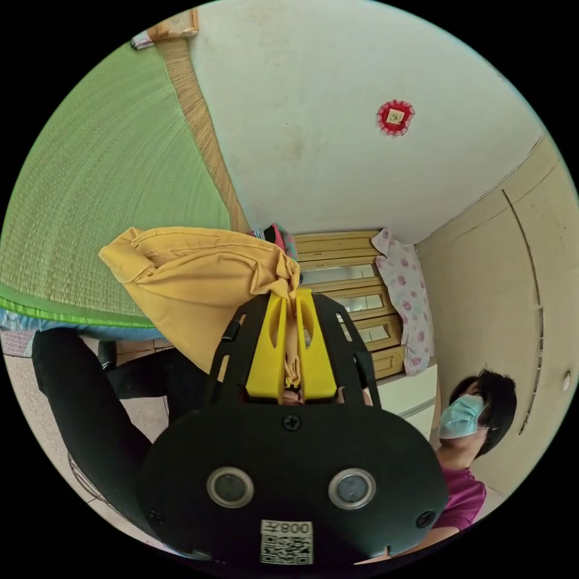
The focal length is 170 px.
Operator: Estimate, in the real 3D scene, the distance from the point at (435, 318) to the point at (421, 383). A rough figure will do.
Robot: That's roughly 4 feet.
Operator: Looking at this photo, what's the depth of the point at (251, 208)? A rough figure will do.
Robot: Its depth is about 6 feet.
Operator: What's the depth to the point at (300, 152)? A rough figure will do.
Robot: The depth is 4 feet.
